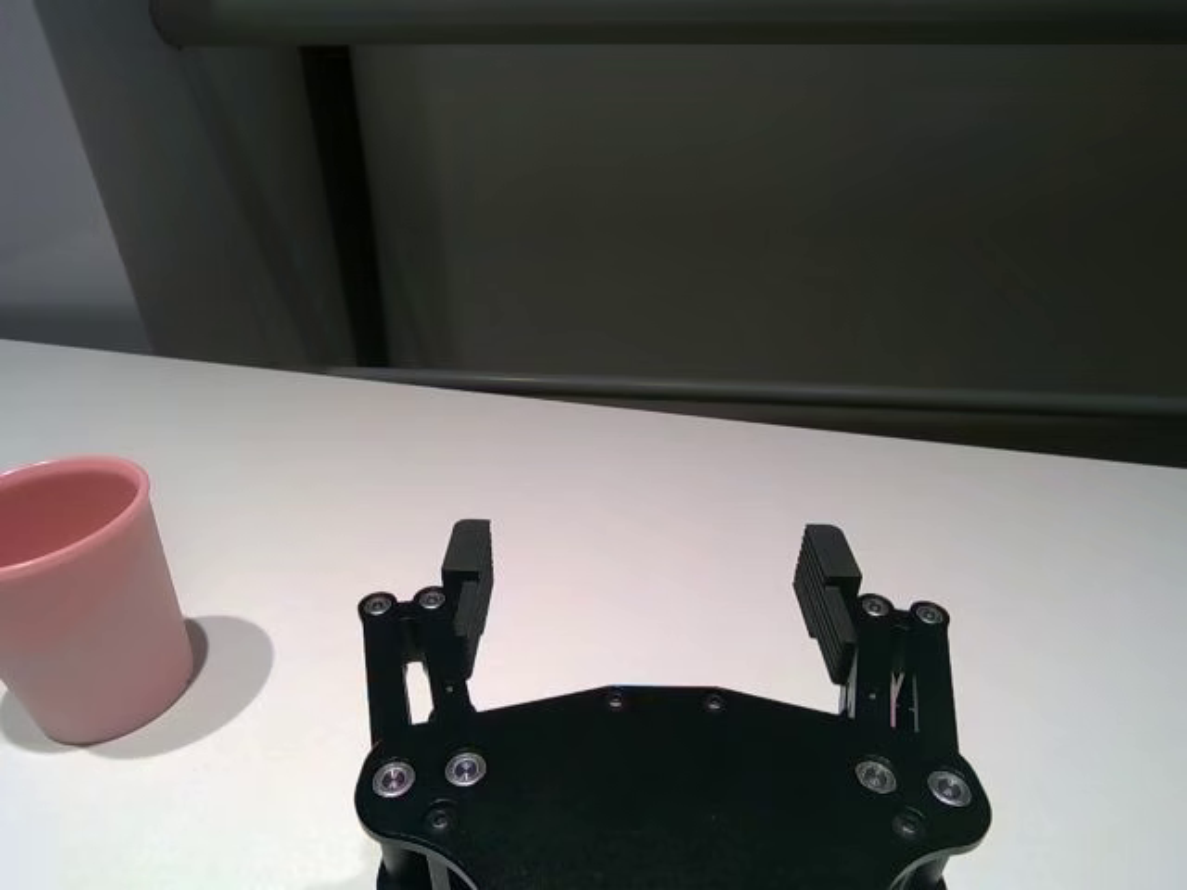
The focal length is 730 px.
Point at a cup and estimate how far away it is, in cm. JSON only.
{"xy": [80, 594], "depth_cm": 22.9}
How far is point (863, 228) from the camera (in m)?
0.847
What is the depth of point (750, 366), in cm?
95.3
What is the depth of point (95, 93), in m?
0.552
